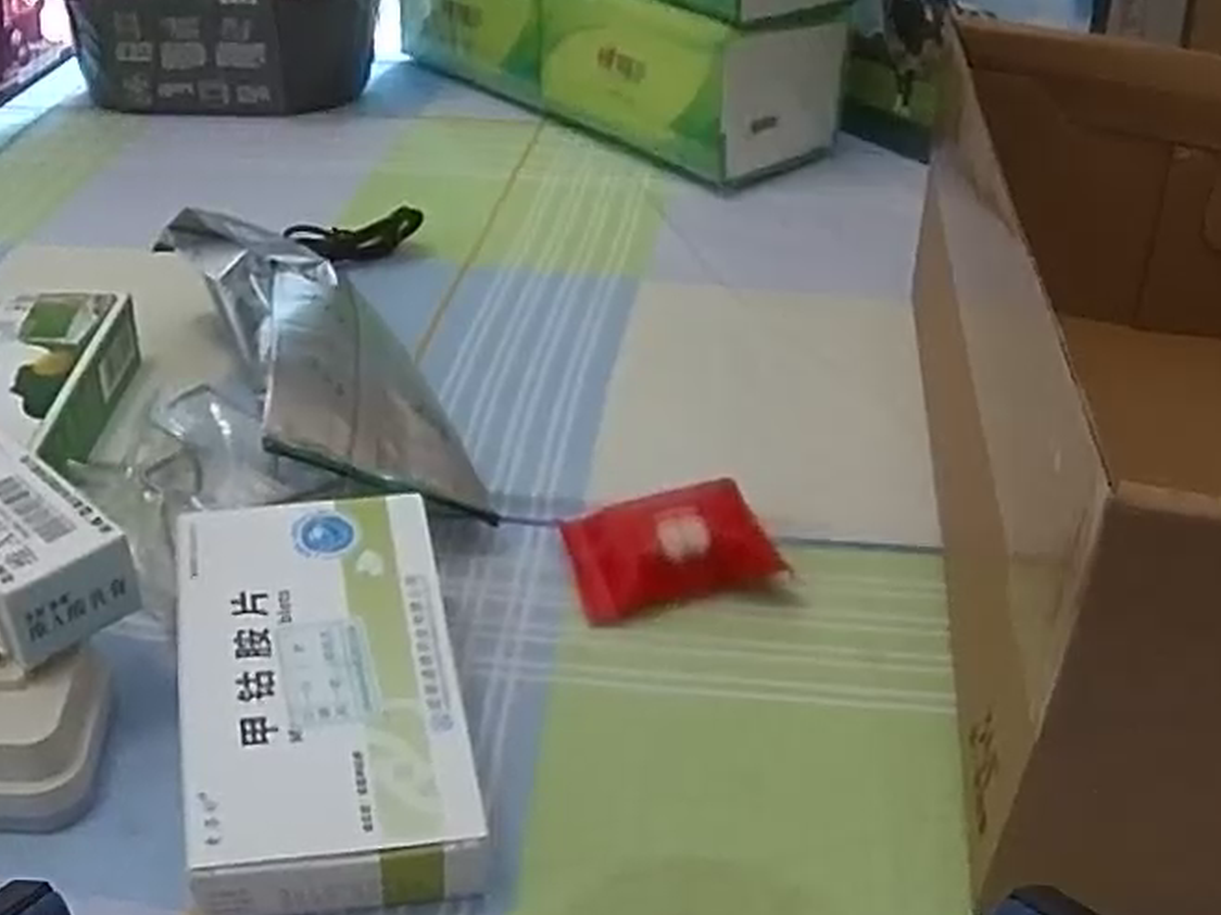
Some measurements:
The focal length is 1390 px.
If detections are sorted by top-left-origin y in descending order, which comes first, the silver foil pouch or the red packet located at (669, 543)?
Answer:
the red packet
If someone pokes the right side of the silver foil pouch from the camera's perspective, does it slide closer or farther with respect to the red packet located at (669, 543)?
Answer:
farther
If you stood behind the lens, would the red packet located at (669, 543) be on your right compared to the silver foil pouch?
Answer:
yes
